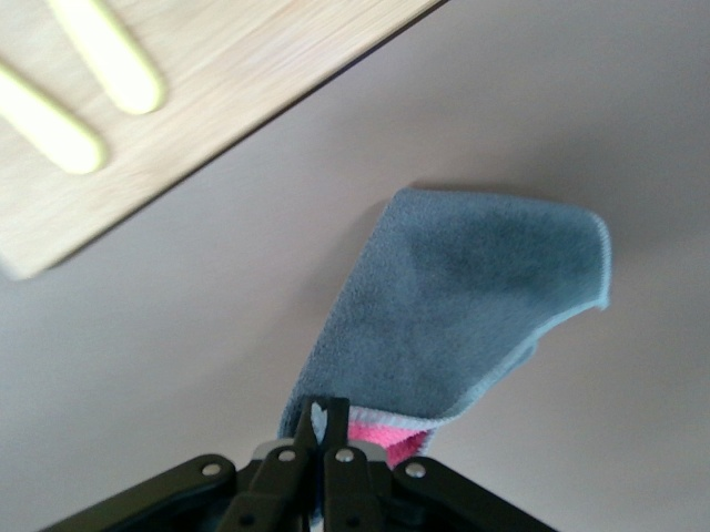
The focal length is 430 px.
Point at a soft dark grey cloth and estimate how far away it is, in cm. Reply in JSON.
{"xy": [464, 276], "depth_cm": 23.6}
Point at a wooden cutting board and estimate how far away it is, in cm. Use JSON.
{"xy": [237, 60], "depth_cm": 21.0}
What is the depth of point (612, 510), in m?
0.325
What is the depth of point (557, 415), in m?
0.294
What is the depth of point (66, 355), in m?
0.283
